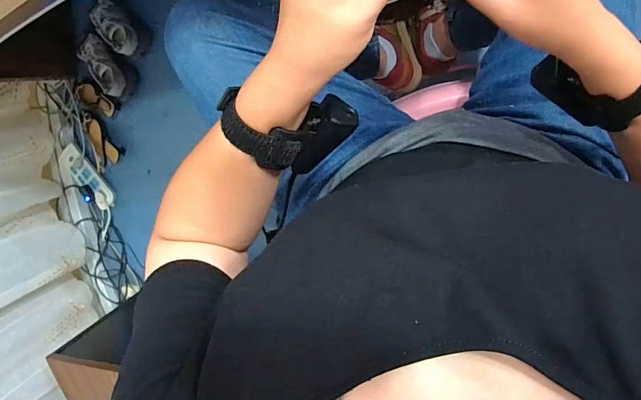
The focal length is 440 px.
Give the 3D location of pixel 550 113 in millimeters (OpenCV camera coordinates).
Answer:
(246, -88, 416)

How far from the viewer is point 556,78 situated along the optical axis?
0.291 meters

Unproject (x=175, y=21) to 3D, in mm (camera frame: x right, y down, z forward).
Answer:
(-182, -208, 480)

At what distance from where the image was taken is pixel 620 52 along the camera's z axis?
216 millimetres

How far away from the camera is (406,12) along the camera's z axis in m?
0.784

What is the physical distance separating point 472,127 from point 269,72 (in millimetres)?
198

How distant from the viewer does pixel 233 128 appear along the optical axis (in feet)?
0.988

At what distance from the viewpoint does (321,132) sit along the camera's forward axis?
0.343m

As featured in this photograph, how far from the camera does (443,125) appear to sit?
38.3 cm

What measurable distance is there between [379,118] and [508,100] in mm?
150

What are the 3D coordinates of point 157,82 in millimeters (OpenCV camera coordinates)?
(-458, -308, 1124)

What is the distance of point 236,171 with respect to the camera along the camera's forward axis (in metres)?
0.317

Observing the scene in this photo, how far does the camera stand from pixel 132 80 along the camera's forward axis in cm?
115.3

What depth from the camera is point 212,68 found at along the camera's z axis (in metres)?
0.485
